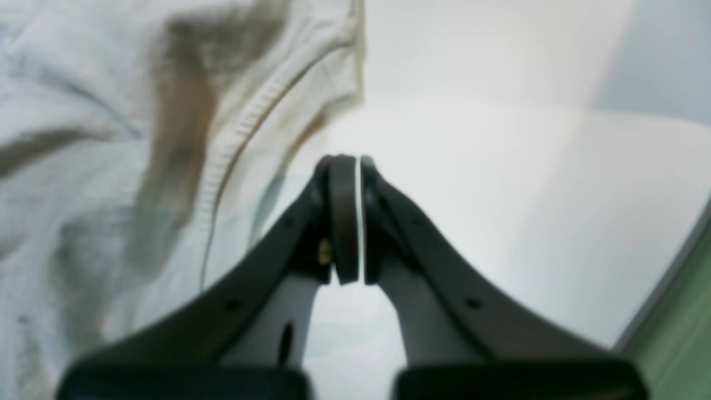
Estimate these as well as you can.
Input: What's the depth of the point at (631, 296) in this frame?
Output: 170 millimeters
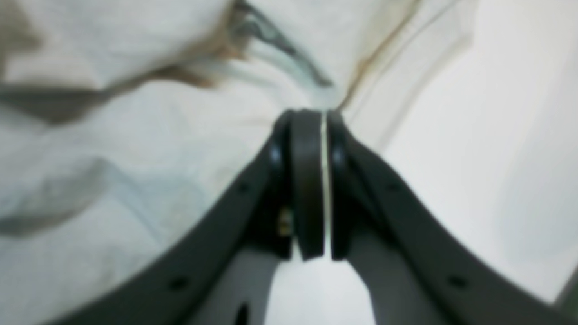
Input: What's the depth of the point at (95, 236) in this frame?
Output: 159 millimeters
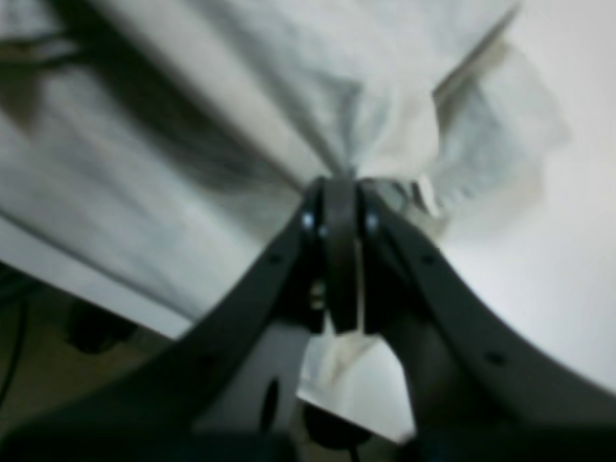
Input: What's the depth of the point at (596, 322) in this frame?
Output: 196 millimeters
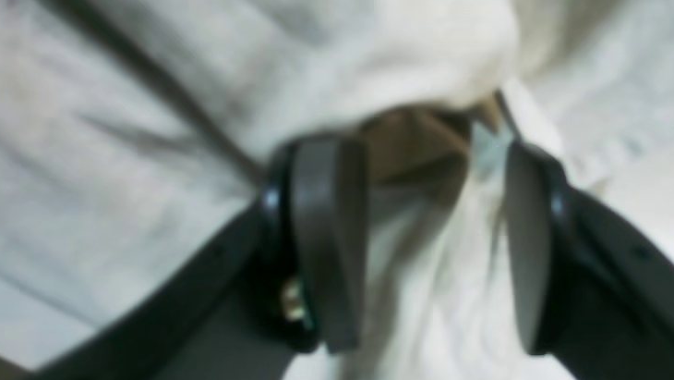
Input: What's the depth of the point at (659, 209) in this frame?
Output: 127 millimeters
